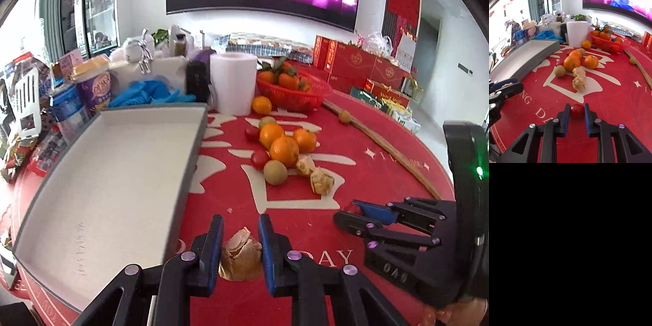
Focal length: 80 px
- Given the small round red tomato at (576,110) and the brown-green kiwi at (560,71), return the one farther from the camera. Reply in plain English.
- Of the small round red tomato at (576,110) and the brown-green kiwi at (560,71), the one sitting further away is the brown-green kiwi.
- I'd like the distance from the camera to the spot at (590,24). Reply in plain English.
- The spot at (590,24) appears at a camera distance of 139.9cm.
- How long would a straight line from the brown-green kiwi at (560,71) to the spot at (589,118) be? Reply in plain English.
- The brown-green kiwi at (560,71) and the spot at (589,118) sit about 11.4cm from each other.
- If I drew a straight line from the small round red tomato at (576,110) to the spot at (589,67), how long would it be? Reply in plain English.
- Measured point to point, the small round red tomato at (576,110) and the spot at (589,67) are 11.3cm apart.
- How far back from the lens is the spot at (568,52)? Reply in plain English.
- Measured from the camera, the spot at (568,52) is 22.2cm away.
- Which of the spot at (589,67) and the spot at (581,100) is at the front, depth-wise? Reply in plain English.
- Comparing how far the spot at (589,67) and the spot at (581,100) are from the camera, the nearer is the spot at (581,100).
- Distance of the spot at (563,70) from the lens? Reply in plain English.
- The range from the camera to the spot at (563,70) is 16.5cm.
- Report the depth value at the spot at (611,39). Reply in plain English.
- The spot at (611,39) has a depth from the camera of 24.7cm.
